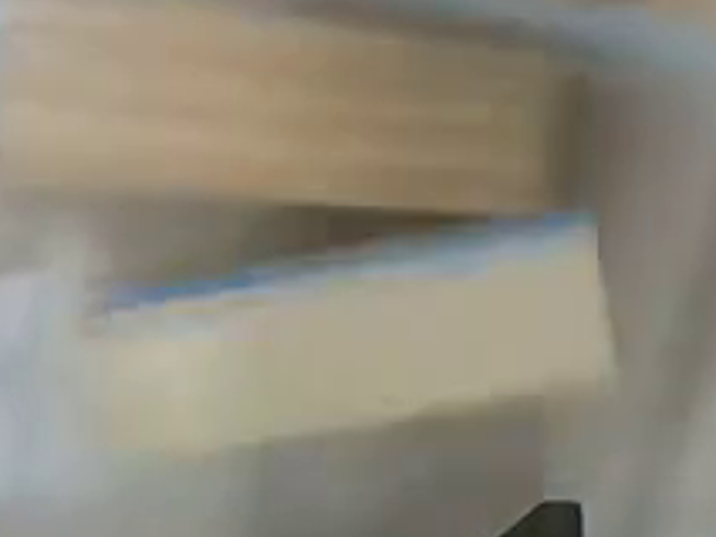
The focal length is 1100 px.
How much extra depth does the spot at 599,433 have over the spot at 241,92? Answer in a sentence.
The range offset of the spot at 599,433 beyond the spot at 241,92 is 0.038 metres.
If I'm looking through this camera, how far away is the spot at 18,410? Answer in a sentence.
The distance from the camera to the spot at 18,410 is 0.182 metres.
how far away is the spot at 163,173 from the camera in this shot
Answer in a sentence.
The spot at 163,173 sits 0.163 metres from the camera.
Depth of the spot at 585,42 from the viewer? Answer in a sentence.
The distance from the camera to the spot at 585,42 is 0.182 metres.
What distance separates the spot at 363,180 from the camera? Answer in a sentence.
From the viewpoint of this photo, the spot at 363,180 is 0.171 metres away.
